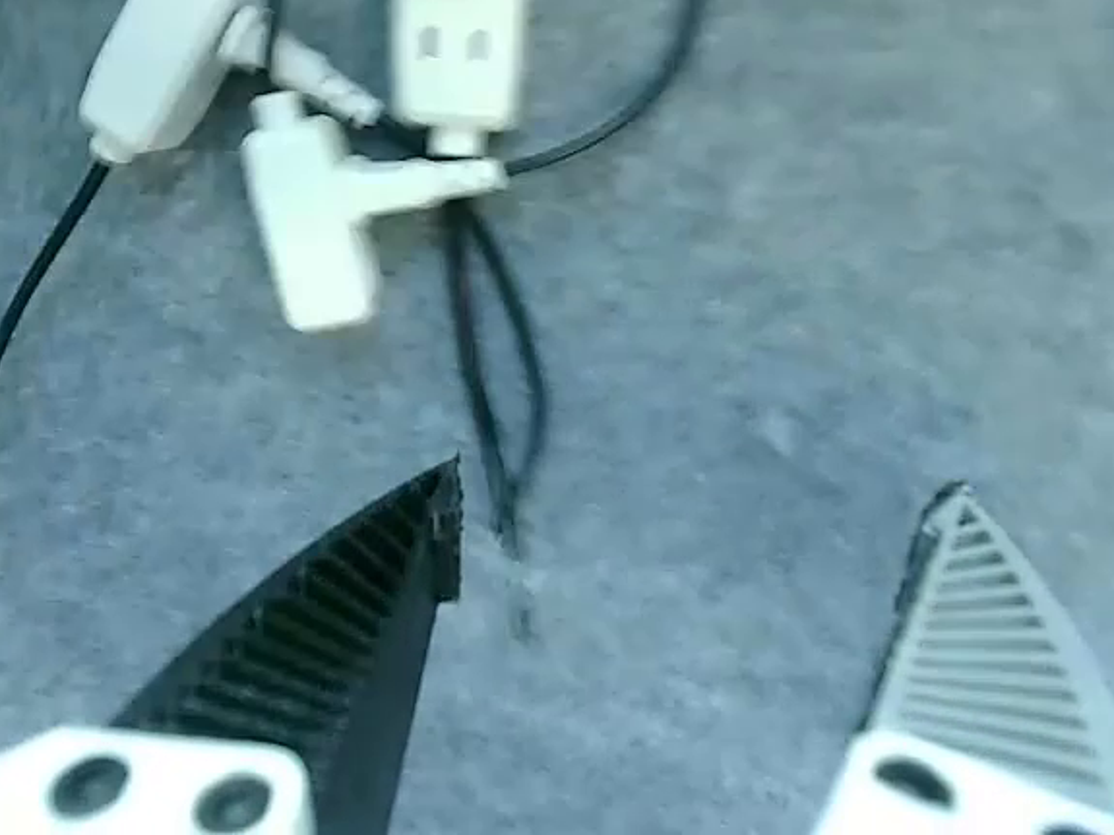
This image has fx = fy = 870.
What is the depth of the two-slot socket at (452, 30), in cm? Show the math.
Actual size ≈ 3.3 cm
Endpoints: (390, 30), (526, 30)
Size in the image = 526 - 390 = 136 px
Depth = focal length · actual size / size in the image = 870 · 3.3 / 136 = 21.1 cm
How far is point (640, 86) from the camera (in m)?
0.234
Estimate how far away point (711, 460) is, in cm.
24.8
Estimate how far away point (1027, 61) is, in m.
0.223
